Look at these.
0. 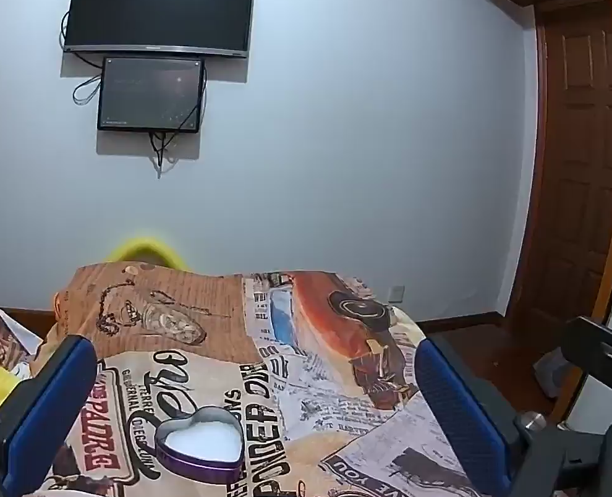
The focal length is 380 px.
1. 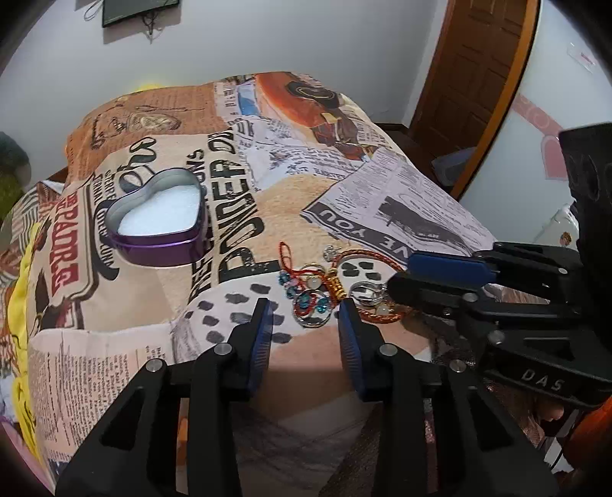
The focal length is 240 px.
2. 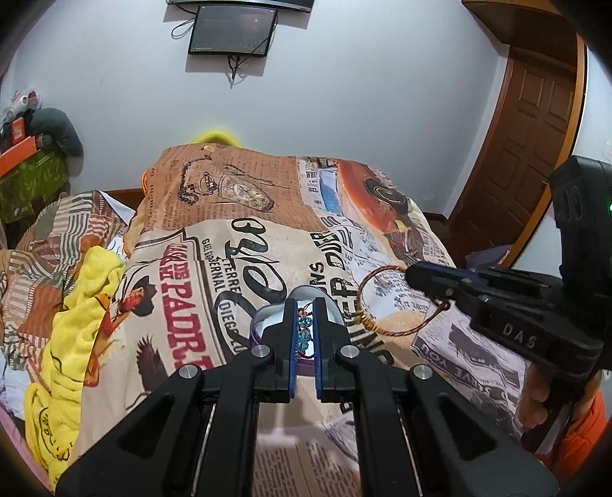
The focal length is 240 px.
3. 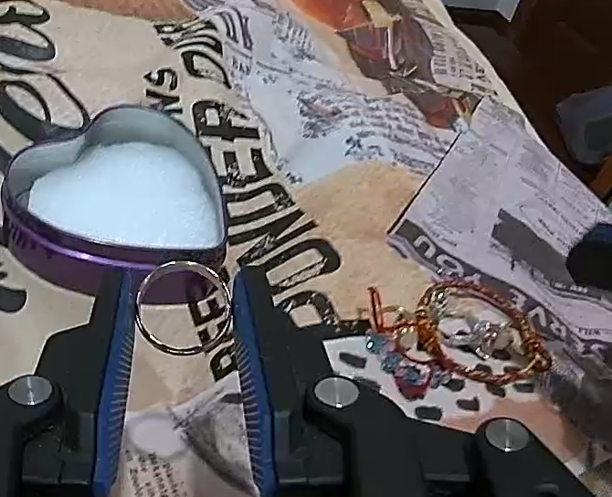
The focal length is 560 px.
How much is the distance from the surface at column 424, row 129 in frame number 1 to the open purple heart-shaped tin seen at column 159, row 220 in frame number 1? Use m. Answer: approx. 2.18 metres
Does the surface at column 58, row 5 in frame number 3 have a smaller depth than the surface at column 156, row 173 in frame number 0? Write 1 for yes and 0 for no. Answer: 1
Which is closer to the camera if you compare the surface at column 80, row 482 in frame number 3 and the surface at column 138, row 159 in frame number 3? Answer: the surface at column 80, row 482 in frame number 3
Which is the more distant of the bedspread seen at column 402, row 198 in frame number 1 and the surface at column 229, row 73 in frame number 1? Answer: the surface at column 229, row 73 in frame number 1
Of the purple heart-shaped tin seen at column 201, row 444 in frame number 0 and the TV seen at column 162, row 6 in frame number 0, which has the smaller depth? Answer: the purple heart-shaped tin
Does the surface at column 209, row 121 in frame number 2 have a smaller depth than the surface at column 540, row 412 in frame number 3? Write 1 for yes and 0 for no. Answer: 0
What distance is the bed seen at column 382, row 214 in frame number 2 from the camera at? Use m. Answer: approx. 0.63 metres
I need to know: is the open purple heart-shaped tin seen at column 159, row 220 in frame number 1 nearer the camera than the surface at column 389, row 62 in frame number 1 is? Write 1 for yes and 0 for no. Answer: 1
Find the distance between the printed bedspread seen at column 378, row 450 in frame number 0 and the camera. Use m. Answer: approx. 0.42 metres
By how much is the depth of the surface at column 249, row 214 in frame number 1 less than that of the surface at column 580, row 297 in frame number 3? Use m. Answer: 0.11 metres
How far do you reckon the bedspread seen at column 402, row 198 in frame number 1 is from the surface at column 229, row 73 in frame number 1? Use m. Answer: approx. 1.27 metres
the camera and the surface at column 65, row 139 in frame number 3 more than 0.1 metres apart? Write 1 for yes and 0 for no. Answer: 1
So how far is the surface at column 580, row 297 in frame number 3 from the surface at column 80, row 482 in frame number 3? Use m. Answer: approx. 0.31 metres
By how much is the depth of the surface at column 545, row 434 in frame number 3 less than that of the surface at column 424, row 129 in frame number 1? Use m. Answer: 1.49 metres
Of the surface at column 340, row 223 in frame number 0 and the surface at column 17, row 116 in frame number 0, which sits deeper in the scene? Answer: the surface at column 340, row 223 in frame number 0
